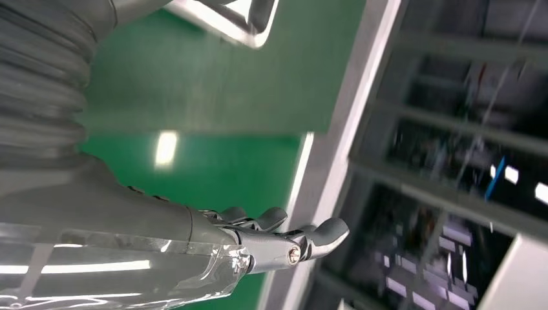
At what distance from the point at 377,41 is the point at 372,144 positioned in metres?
0.979

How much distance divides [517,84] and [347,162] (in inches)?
59.14

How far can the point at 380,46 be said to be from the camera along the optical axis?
248.1 centimetres

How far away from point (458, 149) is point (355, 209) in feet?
3.746

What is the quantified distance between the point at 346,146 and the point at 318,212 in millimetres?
747

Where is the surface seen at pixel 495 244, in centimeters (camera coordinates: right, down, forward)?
(186.7, 72.6, 231.7)

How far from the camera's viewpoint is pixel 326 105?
63.4cm

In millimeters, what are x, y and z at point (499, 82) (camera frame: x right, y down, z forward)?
(1839, -616, 2243)

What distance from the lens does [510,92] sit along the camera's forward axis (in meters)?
2.212

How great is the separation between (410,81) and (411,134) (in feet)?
1.634

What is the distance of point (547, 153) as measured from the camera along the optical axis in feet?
6.653

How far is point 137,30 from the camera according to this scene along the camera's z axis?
27.7cm

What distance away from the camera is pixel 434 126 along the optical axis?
2498 millimetres

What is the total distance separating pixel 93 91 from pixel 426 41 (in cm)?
279.0

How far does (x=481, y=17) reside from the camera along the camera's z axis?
7.504 feet

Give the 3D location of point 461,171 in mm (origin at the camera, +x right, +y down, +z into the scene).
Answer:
(1658, 116, 2441)

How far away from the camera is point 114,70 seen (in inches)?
10.81

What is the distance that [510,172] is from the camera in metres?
2.243
